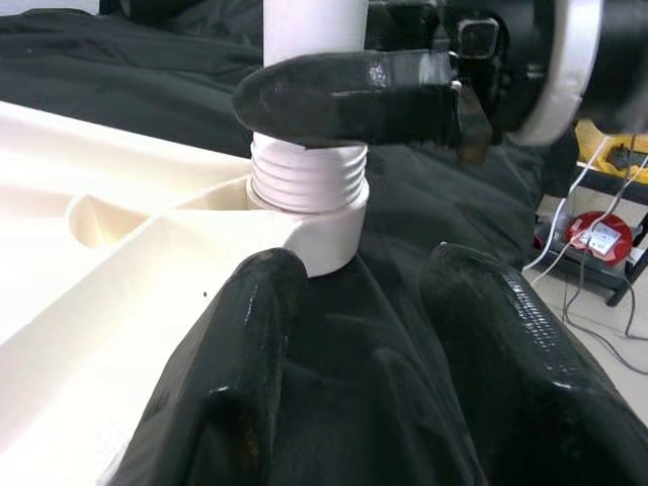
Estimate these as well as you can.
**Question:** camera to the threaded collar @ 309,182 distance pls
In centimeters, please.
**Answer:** 16.0 cm

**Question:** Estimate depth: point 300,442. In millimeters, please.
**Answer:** 134 mm

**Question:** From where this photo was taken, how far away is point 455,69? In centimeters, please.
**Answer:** 11.9 cm

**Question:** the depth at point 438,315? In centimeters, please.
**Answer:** 9.3 cm

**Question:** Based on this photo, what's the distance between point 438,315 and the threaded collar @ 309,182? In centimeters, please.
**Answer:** 8.4 cm

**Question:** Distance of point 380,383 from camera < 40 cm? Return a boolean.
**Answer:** true

